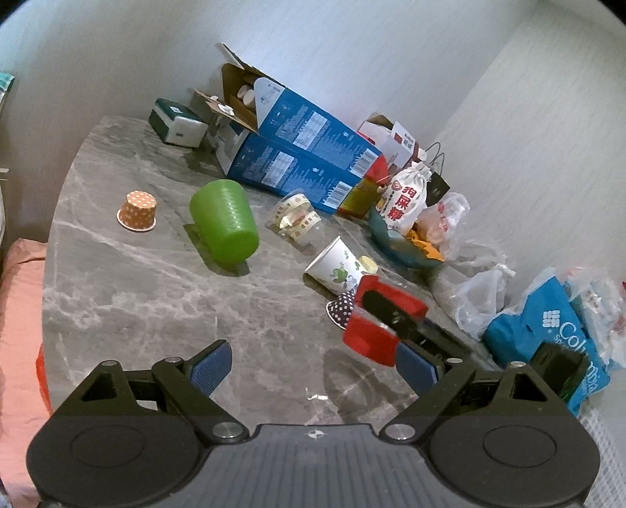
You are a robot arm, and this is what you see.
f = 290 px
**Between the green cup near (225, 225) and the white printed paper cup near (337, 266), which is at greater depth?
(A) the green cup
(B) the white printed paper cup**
B

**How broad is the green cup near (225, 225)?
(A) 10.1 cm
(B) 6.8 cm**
B

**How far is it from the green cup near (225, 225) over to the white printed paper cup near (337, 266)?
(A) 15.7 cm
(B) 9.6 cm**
A

